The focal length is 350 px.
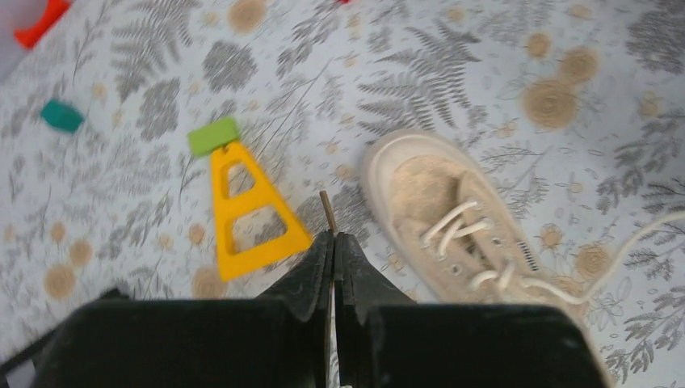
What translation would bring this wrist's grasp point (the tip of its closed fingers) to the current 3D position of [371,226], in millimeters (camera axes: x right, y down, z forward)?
(28, 9, 178)

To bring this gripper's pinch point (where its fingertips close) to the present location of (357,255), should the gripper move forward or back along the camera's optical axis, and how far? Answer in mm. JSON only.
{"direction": "back", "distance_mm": 36}

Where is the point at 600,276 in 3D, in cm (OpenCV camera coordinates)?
(21.6, 6.7, 28.9)

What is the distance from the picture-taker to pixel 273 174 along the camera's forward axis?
348 mm

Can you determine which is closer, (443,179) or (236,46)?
(443,179)

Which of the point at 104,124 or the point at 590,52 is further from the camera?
the point at 104,124

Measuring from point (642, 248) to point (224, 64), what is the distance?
0.427m

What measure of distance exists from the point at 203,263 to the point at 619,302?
0.380 metres

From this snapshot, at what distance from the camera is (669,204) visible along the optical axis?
11.24 inches

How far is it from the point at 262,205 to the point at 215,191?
51 mm

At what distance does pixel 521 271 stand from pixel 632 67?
0.216 m

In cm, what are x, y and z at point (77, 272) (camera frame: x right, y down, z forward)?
(-29.6, 8.3, 38.0)

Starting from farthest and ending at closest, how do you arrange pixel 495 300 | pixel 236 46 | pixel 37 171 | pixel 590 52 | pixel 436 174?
pixel 37 171 > pixel 236 46 > pixel 590 52 > pixel 436 174 > pixel 495 300

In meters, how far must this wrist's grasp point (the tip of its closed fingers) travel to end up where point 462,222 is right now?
0.143

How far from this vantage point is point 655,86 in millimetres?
294

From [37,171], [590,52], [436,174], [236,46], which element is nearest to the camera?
[436,174]

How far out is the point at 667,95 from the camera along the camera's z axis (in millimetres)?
292

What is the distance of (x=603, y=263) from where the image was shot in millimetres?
291

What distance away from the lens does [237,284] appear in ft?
1.135

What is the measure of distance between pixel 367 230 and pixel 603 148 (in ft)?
0.712

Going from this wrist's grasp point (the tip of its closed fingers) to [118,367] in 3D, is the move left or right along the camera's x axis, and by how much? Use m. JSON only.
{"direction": "left", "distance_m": 0.017}

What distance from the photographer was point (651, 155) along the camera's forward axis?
0.291m

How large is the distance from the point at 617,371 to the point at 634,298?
61mm

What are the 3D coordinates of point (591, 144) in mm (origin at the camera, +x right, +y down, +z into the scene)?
(216, -46, 300)

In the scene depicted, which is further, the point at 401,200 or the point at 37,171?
the point at 37,171

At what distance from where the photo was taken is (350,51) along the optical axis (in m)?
0.345

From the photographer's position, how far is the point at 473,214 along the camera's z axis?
25.8cm
